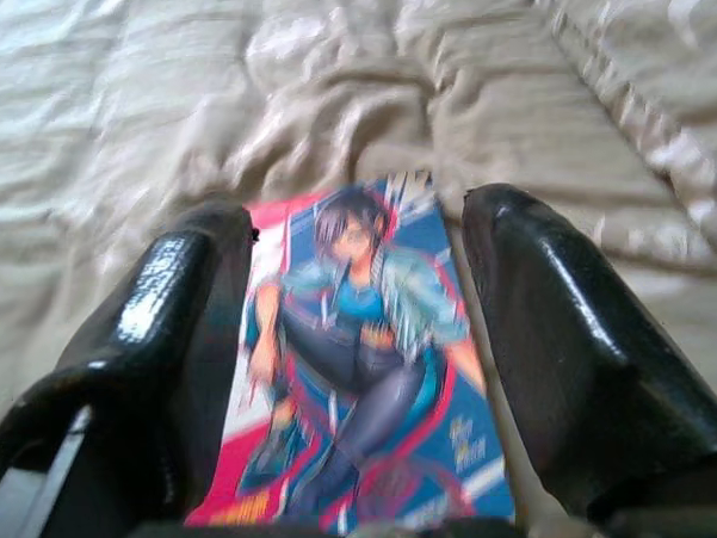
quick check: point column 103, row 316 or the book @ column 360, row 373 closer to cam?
point column 103, row 316
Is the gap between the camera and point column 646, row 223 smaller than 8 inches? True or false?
false
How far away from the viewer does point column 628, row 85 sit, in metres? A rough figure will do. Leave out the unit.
0.31
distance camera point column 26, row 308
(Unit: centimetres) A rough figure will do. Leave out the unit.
30
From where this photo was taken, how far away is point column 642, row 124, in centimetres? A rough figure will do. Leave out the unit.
30
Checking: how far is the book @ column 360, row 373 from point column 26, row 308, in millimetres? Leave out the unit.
221
